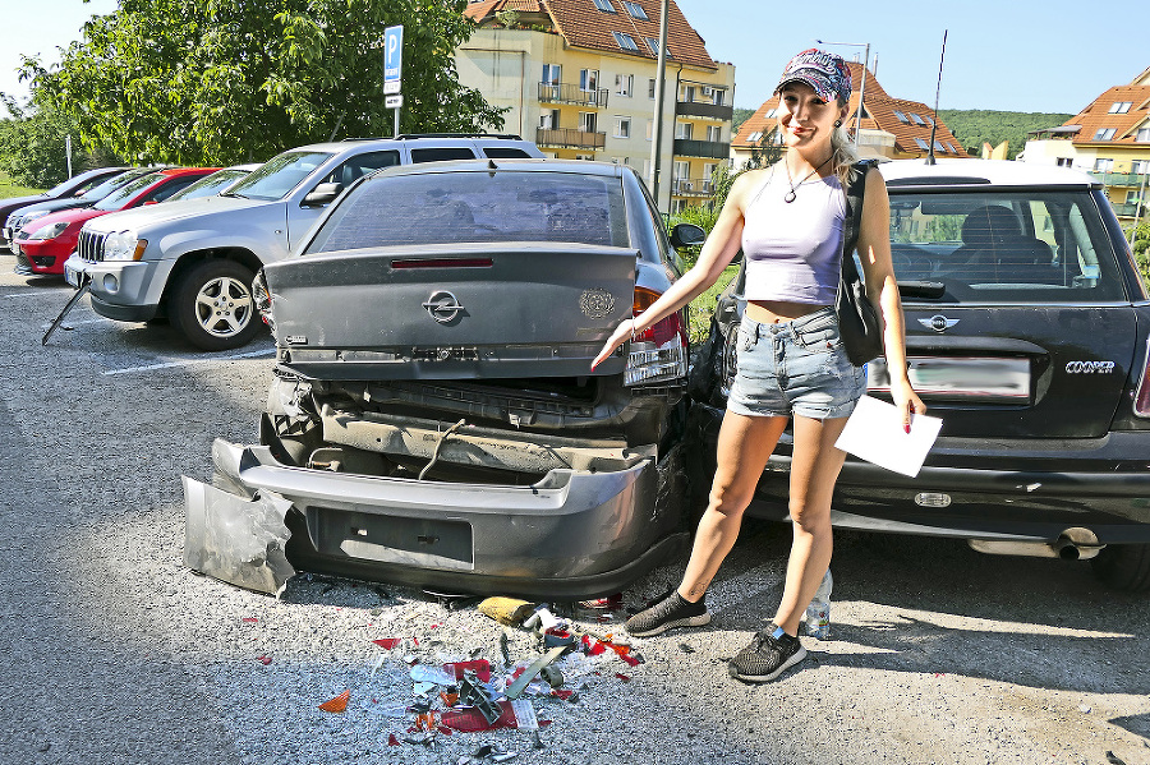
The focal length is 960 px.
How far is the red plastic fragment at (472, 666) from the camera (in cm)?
318.0
